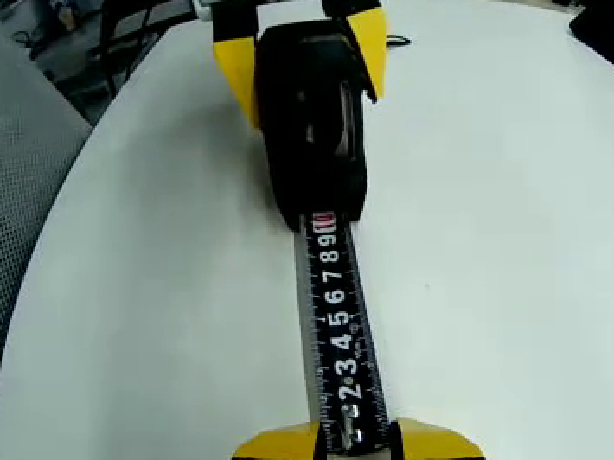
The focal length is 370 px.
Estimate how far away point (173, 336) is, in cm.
15.1
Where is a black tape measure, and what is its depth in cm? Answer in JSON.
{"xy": [346, 376], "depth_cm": 12.9}
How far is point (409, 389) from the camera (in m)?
0.135
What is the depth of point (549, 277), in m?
0.161
